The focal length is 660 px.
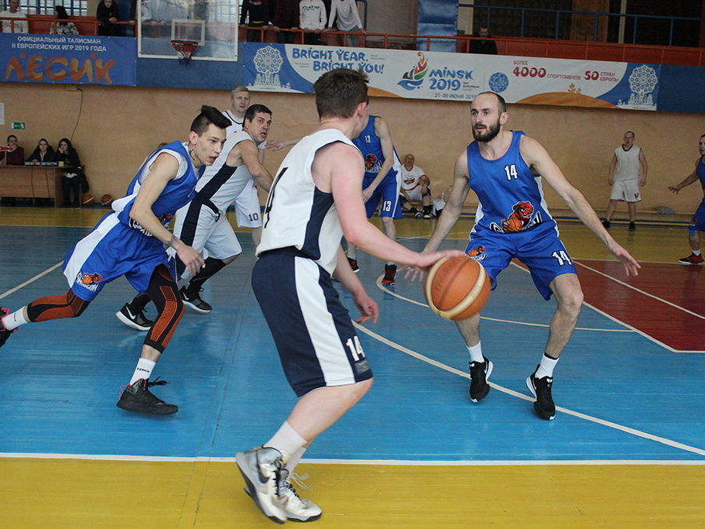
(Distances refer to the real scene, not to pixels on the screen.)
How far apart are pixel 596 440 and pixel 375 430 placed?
1.16 m

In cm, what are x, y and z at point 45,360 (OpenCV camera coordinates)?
(-207, 65, 438)

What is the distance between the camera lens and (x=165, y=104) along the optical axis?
15.1 m

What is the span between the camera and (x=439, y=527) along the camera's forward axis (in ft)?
8.43

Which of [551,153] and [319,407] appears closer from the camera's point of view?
[319,407]

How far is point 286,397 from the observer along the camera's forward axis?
3898 millimetres

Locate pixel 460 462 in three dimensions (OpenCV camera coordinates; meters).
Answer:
(0.52, 0.95, 3.16)

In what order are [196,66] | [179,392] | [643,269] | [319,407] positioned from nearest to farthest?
[319,407] < [179,392] < [643,269] < [196,66]

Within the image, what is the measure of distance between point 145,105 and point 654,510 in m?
14.5

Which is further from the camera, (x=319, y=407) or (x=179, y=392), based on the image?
(x=179, y=392)

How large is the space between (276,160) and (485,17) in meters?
8.00

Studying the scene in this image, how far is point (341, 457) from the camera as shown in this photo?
3.16 m

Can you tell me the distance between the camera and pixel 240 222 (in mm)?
6751

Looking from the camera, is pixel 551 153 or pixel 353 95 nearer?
pixel 353 95

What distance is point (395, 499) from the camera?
109 inches

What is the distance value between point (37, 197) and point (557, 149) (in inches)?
475

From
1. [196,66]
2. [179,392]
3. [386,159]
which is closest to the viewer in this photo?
[179,392]

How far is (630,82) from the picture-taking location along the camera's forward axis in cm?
1525

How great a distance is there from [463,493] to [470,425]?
808 mm

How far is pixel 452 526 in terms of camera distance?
258cm

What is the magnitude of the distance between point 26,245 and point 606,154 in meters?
13.2

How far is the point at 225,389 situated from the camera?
3.99 metres

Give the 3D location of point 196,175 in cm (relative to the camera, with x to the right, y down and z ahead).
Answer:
(-93, -53, 388)
